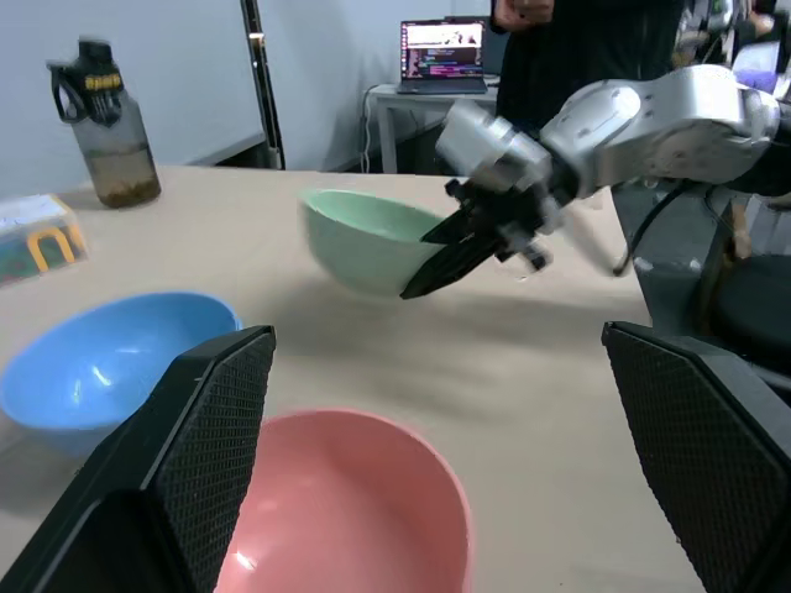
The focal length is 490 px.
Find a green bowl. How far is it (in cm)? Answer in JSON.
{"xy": [363, 237], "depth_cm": 32.1}
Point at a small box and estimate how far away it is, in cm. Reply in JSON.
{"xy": [40, 231], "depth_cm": 50.2}
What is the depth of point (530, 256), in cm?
32.2
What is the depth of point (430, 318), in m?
0.389
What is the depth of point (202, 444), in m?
0.068
